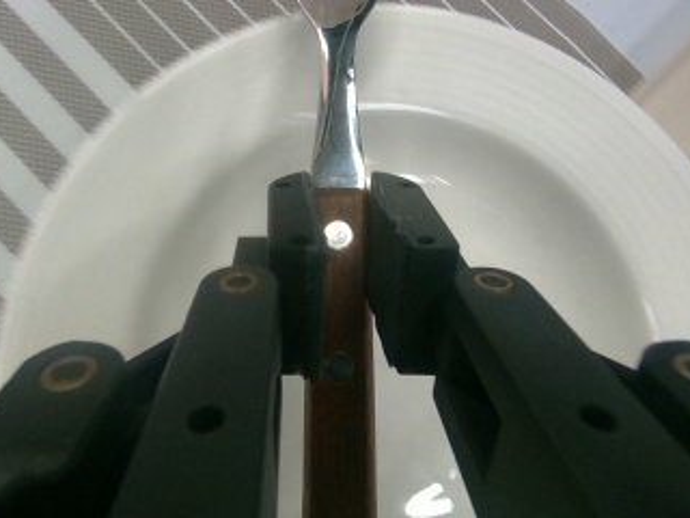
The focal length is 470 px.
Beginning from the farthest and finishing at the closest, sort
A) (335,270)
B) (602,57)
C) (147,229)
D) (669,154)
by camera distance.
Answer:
(602,57)
(669,154)
(147,229)
(335,270)

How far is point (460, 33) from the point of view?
0.474 ft

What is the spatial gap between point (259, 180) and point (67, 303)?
64 millimetres

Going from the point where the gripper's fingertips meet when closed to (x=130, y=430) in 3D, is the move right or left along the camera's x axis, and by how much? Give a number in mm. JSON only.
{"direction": "left", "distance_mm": 26}

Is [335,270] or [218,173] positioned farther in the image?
[218,173]

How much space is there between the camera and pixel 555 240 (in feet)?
0.521

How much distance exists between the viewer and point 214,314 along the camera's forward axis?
0.070 meters

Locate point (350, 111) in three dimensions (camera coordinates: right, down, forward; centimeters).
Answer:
(0.1, -3.4, 10.9)

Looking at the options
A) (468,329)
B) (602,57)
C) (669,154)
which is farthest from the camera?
(602,57)

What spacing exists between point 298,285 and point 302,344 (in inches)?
0.44

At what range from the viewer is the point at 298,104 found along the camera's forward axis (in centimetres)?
13.8

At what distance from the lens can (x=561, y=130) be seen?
0.150m

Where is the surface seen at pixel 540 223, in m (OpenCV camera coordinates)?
(0.064, -0.012, 0.159)

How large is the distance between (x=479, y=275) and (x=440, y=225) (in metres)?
0.012

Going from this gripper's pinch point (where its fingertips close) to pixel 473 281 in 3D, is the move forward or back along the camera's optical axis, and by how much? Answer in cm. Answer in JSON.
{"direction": "back", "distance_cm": 2.6}

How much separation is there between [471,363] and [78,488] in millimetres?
55

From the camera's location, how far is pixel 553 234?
0.159 meters

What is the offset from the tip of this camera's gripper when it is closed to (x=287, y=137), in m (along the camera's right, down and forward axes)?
(-0.014, -0.032, 0.033)

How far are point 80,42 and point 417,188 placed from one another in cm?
13.6

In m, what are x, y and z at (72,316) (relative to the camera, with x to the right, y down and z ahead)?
(-0.072, 0.015, 0.118)

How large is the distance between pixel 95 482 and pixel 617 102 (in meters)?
0.166

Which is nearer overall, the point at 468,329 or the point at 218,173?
the point at 468,329

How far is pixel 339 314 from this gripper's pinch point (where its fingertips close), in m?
0.018

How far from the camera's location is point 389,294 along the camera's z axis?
0.290ft

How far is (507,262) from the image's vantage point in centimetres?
16.4

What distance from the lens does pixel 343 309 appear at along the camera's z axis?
0.327 feet
